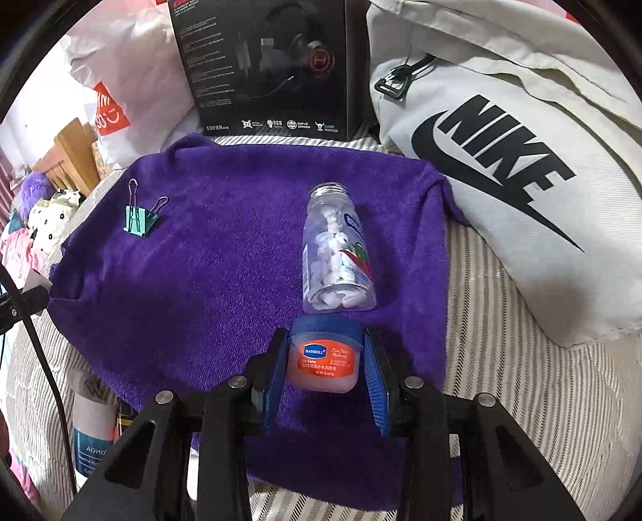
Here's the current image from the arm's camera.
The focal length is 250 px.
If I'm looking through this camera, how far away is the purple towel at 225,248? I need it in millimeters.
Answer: about 170mm
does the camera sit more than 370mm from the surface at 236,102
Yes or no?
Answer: no
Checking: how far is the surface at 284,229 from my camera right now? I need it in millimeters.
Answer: about 175mm
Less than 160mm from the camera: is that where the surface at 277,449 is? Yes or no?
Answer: yes
